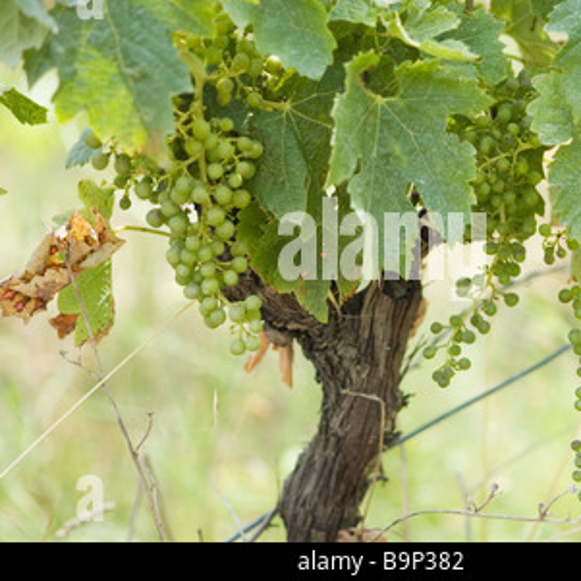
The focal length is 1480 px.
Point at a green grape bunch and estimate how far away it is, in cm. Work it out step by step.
Position in the image: (207, 176)
Endpoints: (203, 319), (222, 14)
Apparent size = √((222 - 203)² + (319 - 14)²) = 306 px
True size ≈ 19.1 cm
Depth = focal length × true size / apparent size = 1480 × 19.1 / 306 = 92.4 cm
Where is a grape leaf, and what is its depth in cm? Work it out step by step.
Position in the image: (404, 139)
Endpoints: (404, 64), (408, 265)
Apparent size = √((408 - 404)² + (265 - 64)²) = 201 px
True size ≈ 12.1 cm
Depth = focal length × true size / apparent size = 1480 × 12.1 / 201 = 89.1 cm
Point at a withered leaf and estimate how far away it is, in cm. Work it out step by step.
Position in the image: (55, 267)
Endpoints: (2, 311), (107, 222)
Apparent size = √((107 - 2)² + (311 - 222)²) = 138 px
True size ≈ 9.4 cm
Depth = focal length × true size / apparent size = 1480 × 9.4 / 138 = 100.8 cm
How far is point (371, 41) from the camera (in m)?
0.939
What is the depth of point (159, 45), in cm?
82.5
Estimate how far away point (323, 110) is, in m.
0.936
